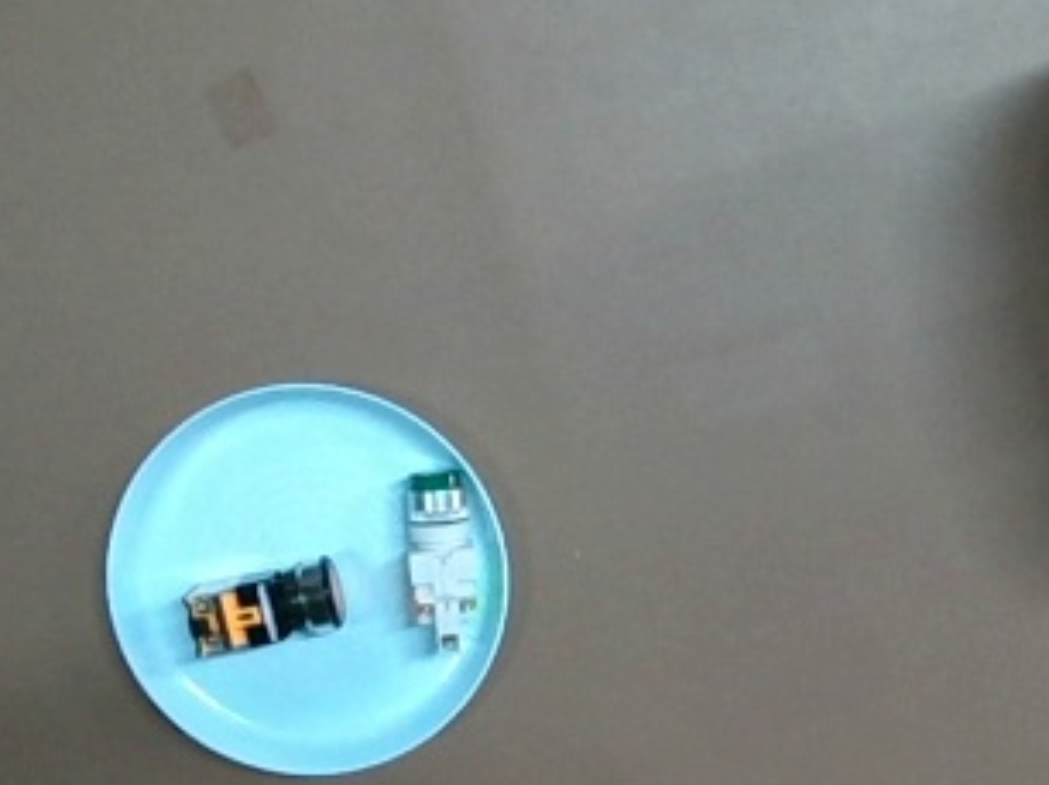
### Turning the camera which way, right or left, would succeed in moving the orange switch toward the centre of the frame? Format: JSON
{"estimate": "left"}

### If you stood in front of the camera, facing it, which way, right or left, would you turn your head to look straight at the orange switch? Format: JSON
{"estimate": "right"}

